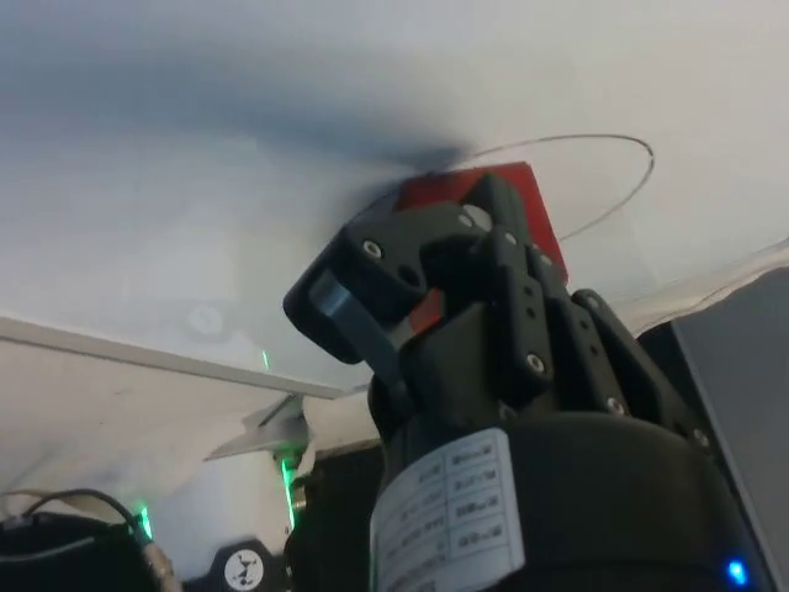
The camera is 116 mm above the table.
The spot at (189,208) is 0 mm above the table.
